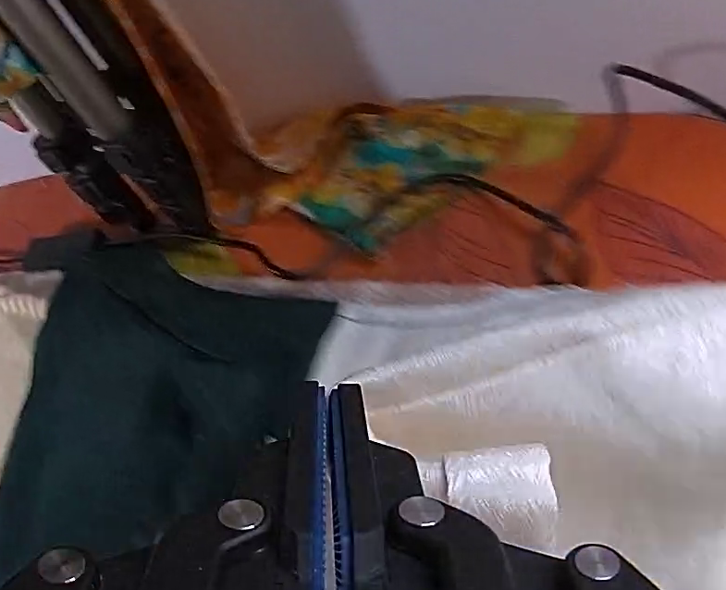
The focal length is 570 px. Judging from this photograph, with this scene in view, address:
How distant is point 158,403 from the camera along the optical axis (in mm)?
207

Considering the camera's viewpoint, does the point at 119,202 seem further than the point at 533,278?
Yes

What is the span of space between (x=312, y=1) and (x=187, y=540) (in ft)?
0.69

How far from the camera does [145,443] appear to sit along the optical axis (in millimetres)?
200

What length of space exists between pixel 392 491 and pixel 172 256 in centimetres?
19.1

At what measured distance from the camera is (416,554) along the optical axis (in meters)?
0.07

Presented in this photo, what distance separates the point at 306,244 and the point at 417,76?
8.7 centimetres

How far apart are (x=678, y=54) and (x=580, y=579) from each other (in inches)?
7.79

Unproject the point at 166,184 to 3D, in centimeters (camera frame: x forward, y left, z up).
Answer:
(24.3, 8.8, 4.9)

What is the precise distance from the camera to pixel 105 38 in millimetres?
192

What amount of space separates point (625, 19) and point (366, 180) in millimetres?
124

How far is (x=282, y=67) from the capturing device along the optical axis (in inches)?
9.56

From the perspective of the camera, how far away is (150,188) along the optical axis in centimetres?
24.3

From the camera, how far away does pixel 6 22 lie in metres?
0.17

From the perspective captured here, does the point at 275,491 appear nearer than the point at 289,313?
Yes

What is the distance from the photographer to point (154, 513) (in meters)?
0.19

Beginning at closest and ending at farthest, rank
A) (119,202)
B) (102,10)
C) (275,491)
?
(275,491), (102,10), (119,202)

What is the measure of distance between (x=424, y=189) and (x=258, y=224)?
7.3 cm

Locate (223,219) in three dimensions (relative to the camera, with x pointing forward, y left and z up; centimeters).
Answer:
(24.9, 6.2, 3.4)

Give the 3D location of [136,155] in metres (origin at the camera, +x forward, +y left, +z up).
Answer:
(0.231, 0.099, 0.061)

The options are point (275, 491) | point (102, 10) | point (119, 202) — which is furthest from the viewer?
point (119, 202)

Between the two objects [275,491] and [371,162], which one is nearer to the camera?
[275,491]

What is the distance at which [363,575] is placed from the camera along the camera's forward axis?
7.0 centimetres
